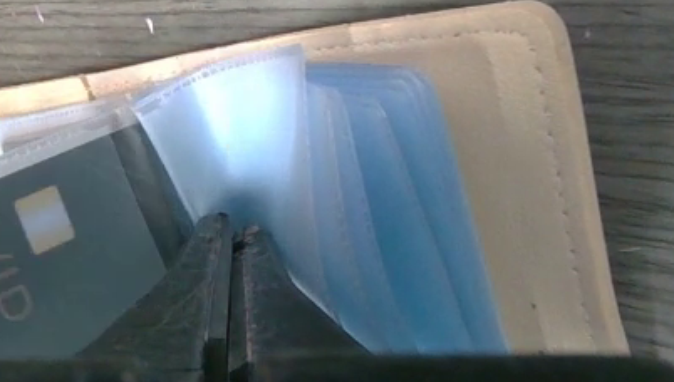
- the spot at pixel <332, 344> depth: 0.09 metres
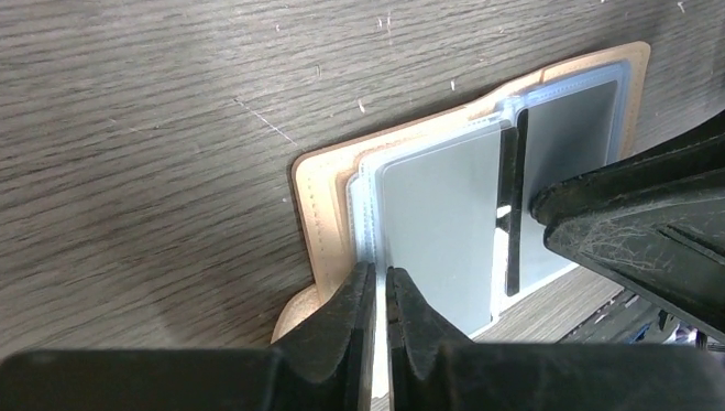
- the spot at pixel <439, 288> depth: 0.17 metres
